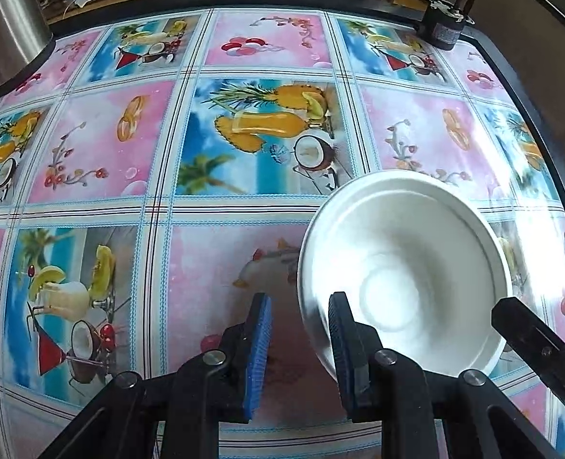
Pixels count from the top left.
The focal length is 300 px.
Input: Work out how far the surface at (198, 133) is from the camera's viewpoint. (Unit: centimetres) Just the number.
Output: 20.9
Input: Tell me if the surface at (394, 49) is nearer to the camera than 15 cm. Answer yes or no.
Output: no
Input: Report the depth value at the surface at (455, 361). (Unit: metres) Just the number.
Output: 0.126
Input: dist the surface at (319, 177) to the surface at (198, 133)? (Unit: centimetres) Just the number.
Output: 9.6
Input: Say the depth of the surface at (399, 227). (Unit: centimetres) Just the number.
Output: 15.9
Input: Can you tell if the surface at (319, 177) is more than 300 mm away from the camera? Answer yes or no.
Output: no
